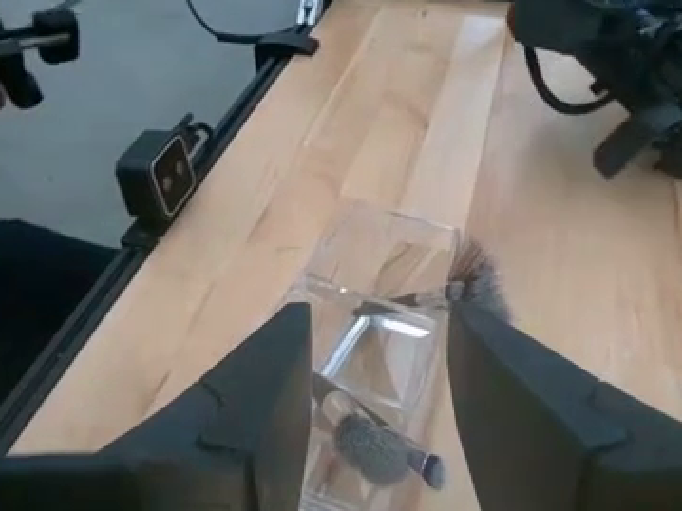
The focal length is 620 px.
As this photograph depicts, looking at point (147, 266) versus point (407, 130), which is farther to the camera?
point (407, 130)

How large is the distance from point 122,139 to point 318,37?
4.893ft

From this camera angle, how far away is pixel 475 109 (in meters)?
0.521

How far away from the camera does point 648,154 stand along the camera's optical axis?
46.9 centimetres

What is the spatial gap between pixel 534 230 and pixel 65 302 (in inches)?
16.67

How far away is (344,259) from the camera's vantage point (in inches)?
15.66

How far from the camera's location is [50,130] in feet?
6.579

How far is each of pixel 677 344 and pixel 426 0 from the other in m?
0.486

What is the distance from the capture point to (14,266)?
0.588 m

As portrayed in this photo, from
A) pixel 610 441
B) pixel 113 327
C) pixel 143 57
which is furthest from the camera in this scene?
pixel 143 57

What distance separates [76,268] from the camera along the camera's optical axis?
23.74 inches

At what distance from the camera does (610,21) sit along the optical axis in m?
0.390

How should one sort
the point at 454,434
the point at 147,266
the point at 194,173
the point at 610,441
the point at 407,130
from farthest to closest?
the point at 407,130 > the point at 194,173 > the point at 147,266 > the point at 454,434 > the point at 610,441

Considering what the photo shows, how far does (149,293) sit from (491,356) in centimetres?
32.6

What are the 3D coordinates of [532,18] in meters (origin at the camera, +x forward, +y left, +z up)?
(0.403, -0.127, 0.157)

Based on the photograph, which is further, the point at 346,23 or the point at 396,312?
the point at 346,23

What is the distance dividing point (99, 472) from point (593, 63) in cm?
46.2

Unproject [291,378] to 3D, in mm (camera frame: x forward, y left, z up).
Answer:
(76, 6, -15)

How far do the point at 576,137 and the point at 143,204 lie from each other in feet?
1.091

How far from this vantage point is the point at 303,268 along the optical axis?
393 mm

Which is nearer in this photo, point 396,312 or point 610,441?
point 610,441

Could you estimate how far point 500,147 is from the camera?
1.580ft

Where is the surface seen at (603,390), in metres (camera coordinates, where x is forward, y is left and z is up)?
(0.075, -0.031, -0.016)
